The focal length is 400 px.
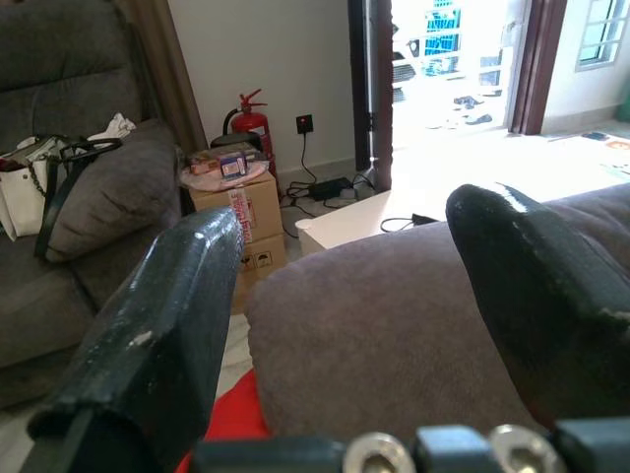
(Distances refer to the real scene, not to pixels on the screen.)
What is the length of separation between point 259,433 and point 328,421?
10.3cm

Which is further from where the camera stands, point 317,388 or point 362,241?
point 362,241

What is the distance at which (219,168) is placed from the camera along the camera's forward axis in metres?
1.110

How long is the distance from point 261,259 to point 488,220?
1.102 metres

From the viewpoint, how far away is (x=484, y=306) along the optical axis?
0.284ft

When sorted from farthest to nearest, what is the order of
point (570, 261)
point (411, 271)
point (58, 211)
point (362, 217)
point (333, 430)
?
1. point (362, 217)
2. point (58, 211)
3. point (411, 271)
4. point (333, 430)
5. point (570, 261)

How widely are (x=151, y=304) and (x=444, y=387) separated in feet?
1.191

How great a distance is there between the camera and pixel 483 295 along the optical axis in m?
0.085

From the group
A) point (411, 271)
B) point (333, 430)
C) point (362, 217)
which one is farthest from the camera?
point (362, 217)

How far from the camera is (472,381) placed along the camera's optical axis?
37.0cm

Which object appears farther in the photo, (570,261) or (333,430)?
(333,430)

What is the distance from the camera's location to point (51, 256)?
2.600ft

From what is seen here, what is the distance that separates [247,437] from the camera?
0.412 meters

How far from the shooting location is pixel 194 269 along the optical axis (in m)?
0.066

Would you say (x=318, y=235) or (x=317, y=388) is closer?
(x=317, y=388)

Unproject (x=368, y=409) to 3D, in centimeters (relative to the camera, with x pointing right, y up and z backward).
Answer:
(4.8, -15.8, -35.3)

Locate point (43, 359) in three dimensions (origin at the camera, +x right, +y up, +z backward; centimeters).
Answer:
(-63.8, -29.0, -90.8)

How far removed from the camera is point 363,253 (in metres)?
0.469

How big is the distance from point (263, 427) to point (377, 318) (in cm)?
17.2

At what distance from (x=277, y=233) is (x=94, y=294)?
1.614 feet

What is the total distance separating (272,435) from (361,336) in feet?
0.440

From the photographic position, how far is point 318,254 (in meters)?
0.502

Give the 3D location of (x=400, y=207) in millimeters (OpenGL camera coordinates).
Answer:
(218, 71, -1004)
